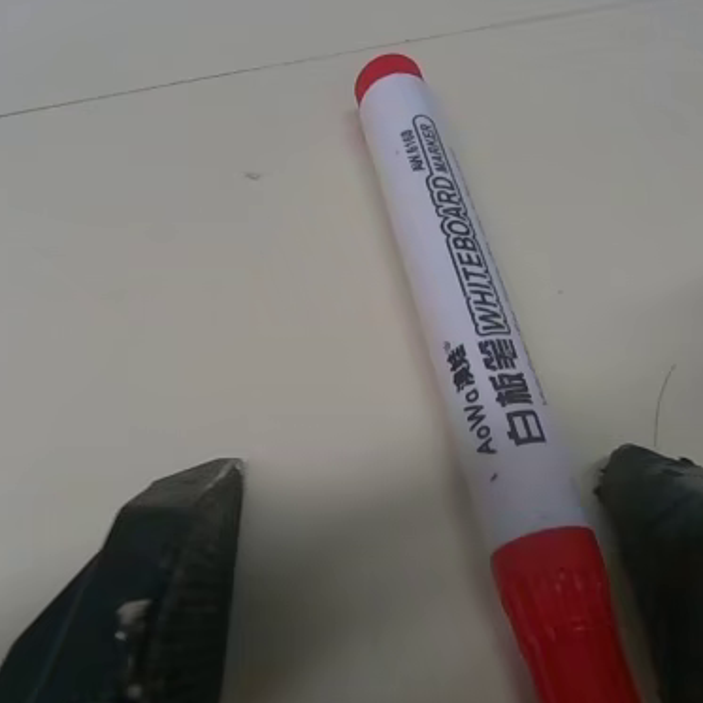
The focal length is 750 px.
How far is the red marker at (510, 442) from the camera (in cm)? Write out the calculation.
Actual span ≈ 1.3 cm
Endpoints: (459, 457), (557, 429)
Span in pixels = √((557 - 459)² + (457 - 429)²) = 102 px
Depth = focal length · actual span / span in pixels = 750 · 1.3 / 102 = 9.6 cm
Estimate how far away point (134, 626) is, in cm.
6.5
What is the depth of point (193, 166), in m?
0.14
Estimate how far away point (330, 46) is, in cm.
15.6
